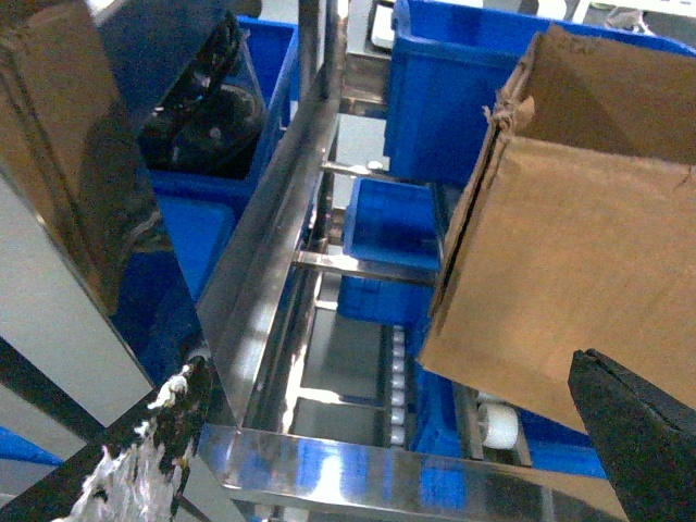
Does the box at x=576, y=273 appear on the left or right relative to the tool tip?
Right
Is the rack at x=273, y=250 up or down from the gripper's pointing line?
Down
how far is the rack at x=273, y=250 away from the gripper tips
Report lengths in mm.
388 mm
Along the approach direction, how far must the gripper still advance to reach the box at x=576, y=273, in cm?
12.8 cm
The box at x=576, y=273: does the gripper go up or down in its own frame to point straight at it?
Down
